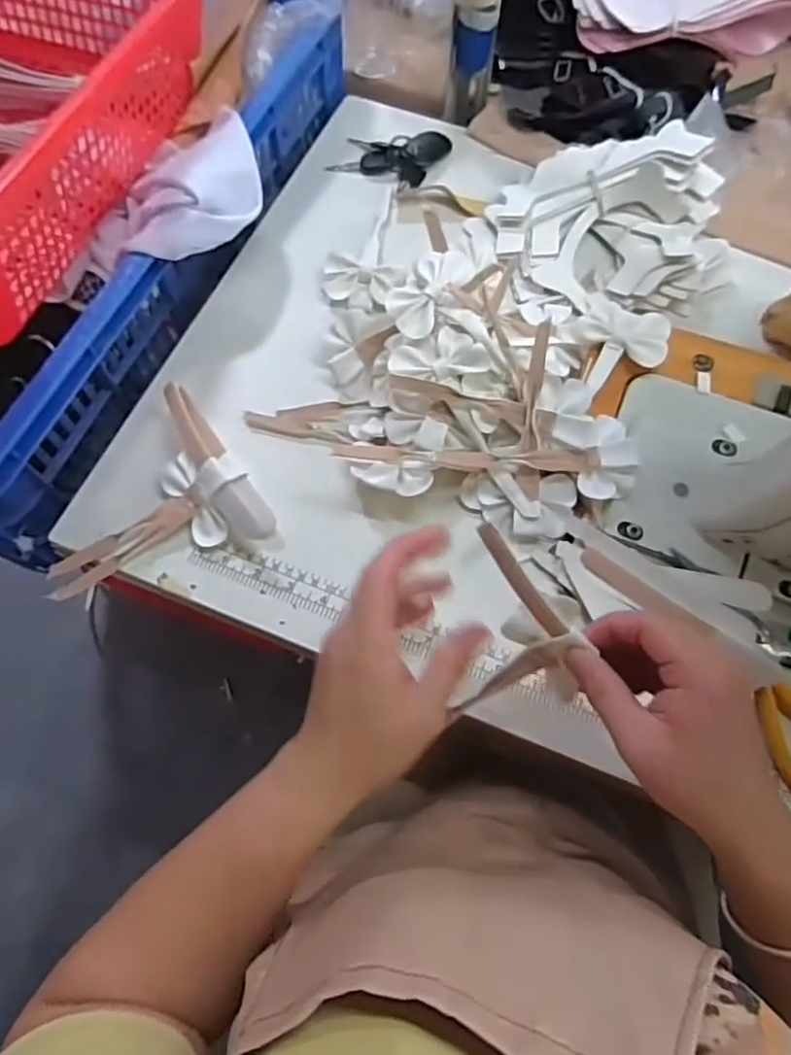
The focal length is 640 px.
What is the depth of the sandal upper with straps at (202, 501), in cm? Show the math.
Edges: (186, 391), (53, 601)
Physical size ≈ 17.8 cm
Size in pixels = √((186 − 53)² + (601 − 391)²) = 249 px
Distance = focal length × physical size / size in pixels = 640 × 17.8 / 249 = 45.8 cm
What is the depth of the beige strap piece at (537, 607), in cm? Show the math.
Edges: (484, 524), (454, 720)
Physical size ≈ 10.9 cm
Size in pixels = √((484 − 454)² + (720 − 524)²) = 198 px
Distance = focal length × physical size / size in pixels = 640 × 10.9 / 198 = 35.2 cm
